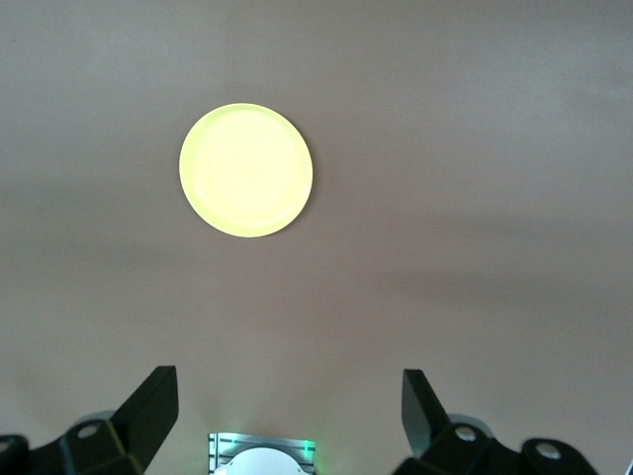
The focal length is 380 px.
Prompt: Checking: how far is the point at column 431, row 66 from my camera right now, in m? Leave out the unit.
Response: 0.50

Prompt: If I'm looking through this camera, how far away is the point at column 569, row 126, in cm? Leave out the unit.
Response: 52

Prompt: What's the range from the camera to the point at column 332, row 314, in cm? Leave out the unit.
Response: 61

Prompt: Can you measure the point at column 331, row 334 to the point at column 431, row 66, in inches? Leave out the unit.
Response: 17

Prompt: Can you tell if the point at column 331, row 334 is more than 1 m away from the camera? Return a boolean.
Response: False

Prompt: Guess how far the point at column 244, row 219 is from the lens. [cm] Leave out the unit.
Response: 57

